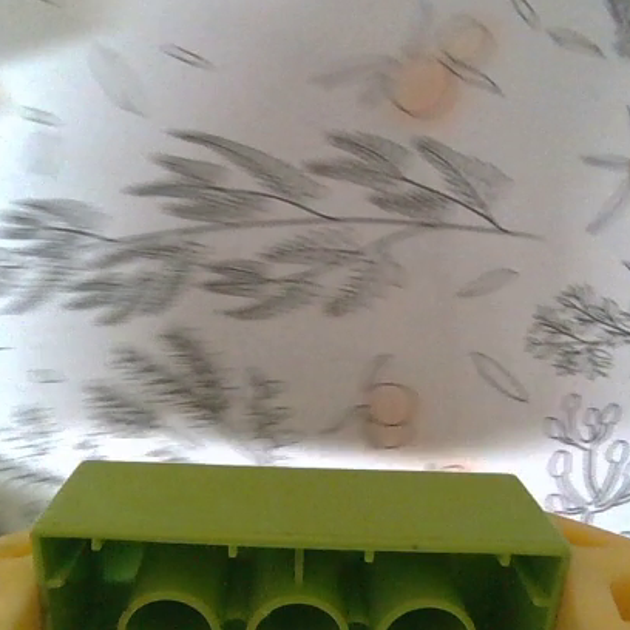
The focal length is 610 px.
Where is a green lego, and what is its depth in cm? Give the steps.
Location: (189, 576)
Edge pixels: (37, 576), (564, 576)
Size in pixels = 564 - 37 = 527 px
Physical size ~ 6.3 cm
Distance = focal length * physical size / size in pixels = 610 * 6.3 / 527 = 7.3 cm
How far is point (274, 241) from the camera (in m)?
0.12
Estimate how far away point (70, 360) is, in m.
0.12
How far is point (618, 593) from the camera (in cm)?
6.8
